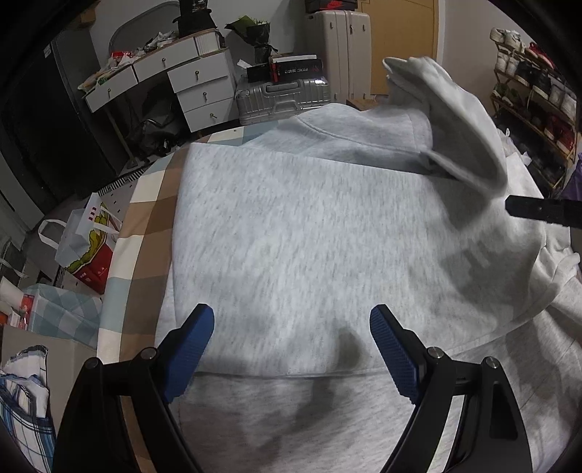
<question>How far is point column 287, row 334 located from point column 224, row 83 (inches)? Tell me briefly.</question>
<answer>The distance separating point column 287, row 334 and point column 224, row 83 is roughly 50.0 in.</answer>
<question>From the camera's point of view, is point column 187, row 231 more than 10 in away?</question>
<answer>no</answer>
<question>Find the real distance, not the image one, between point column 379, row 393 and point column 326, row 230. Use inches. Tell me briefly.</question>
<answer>distance from point column 379, row 393 to point column 326, row 230 is roughly 4.9 in</answer>
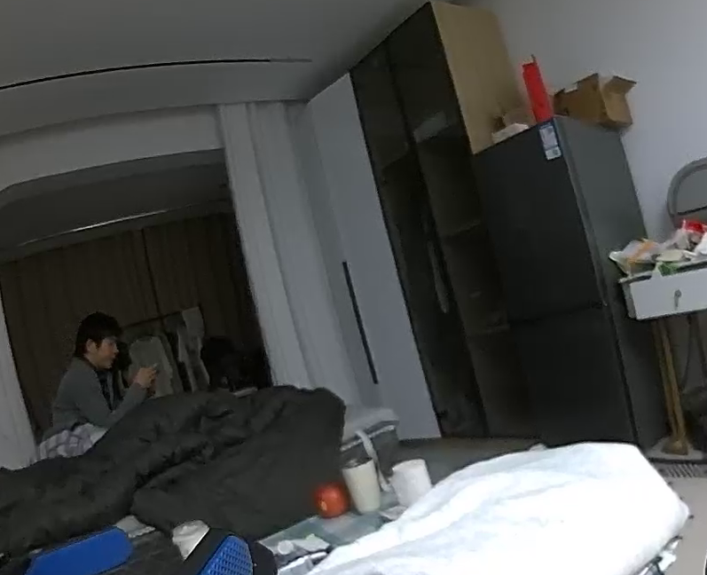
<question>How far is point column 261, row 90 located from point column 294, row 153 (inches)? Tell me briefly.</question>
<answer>The distance separating point column 261, row 90 and point column 294, row 153 is roughly 16.3 in.</answer>
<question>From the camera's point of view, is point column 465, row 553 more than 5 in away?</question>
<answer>yes</answer>
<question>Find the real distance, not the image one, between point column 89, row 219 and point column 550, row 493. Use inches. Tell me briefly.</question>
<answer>distance from point column 89, row 219 to point column 550, row 493 is roughly 137.4 in</answer>
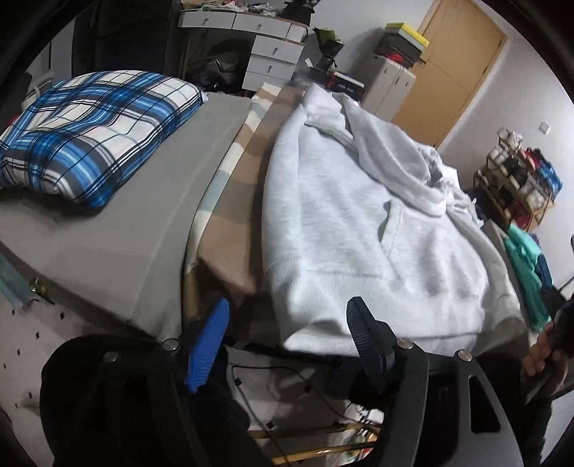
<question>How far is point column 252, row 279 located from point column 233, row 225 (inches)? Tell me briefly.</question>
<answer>The distance separating point column 252, row 279 and point column 233, row 225 is roughly 1.8 in.</answer>
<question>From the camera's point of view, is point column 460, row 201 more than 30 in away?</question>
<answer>no</answer>
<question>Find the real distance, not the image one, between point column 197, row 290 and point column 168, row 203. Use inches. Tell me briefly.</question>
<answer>distance from point column 197, row 290 to point column 168, row 203 is roughly 3.0 in</answer>
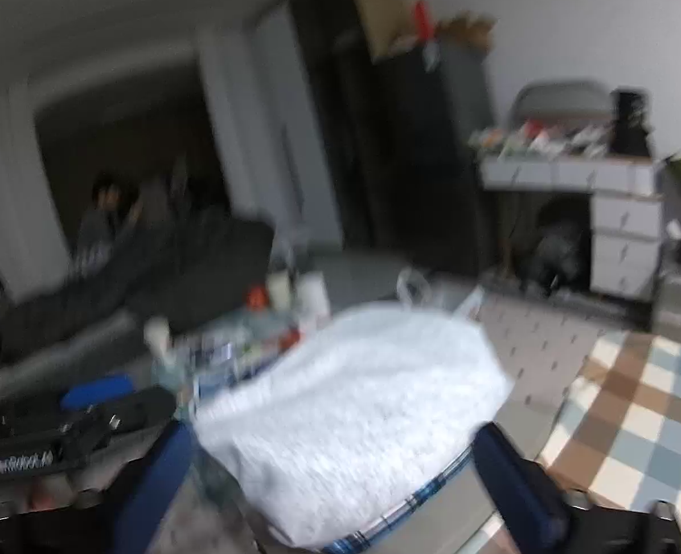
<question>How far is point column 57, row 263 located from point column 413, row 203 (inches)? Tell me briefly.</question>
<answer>The distance separating point column 57, row 263 and point column 413, row 203 is roughly 86.2 in.</answer>
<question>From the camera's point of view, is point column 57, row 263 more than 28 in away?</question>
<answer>yes</answer>
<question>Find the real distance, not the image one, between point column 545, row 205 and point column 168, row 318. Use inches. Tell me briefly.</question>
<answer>distance from point column 545, row 205 to point column 168, row 318 is roughly 70.5 in</answer>
